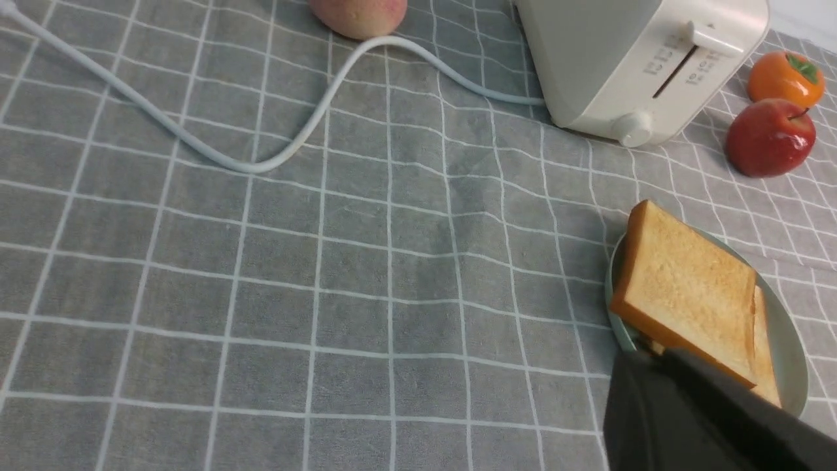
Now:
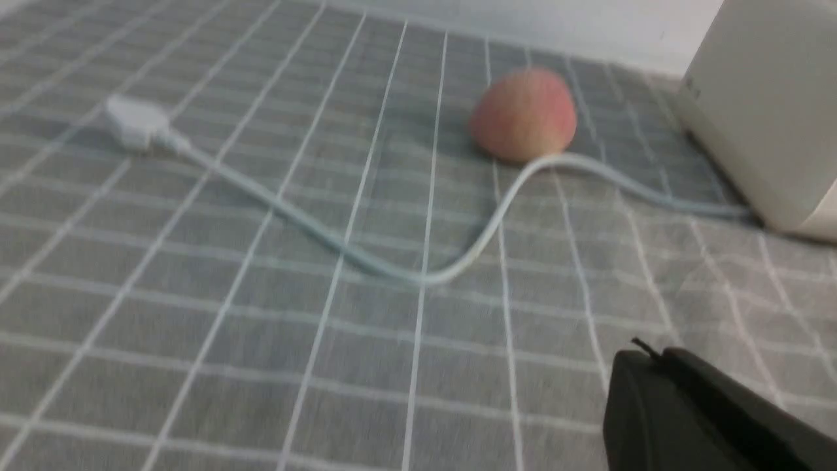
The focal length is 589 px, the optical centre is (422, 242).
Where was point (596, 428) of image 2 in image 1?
[375, 295]
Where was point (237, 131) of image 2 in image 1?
out of view
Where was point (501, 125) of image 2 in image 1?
[337, 8]
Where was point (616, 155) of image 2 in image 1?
[447, 33]
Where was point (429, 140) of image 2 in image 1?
[267, 7]
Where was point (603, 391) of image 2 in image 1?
[386, 267]
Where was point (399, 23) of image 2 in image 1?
out of view
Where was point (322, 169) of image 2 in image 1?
[157, 38]
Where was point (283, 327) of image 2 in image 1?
[125, 215]
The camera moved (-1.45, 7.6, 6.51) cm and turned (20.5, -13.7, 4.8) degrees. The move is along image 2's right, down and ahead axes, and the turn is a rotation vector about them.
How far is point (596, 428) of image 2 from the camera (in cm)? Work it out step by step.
Match in image 1: (375, 295)
Lens distortion: small
Corrected for the turn = (375, 295) rotated by (-20.5, 13.7, -4.8) degrees = (536, 526)
Shift in y = 526 - 428 = 98 px
Pixels from centre = 526 - 242 = 284 px
Depth = (focal length * move down - pixels from centre * move ahead) / shift = (589 * 7.6 - 284 * 6.51) / 98 = (4476.4 - 1848.84) / 98 = 2627.56 / 98 = 26.8 cm
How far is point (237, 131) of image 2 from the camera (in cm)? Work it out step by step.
Match in image 1: out of view, so can't triangulate
Estimated depth: about 39.8 cm
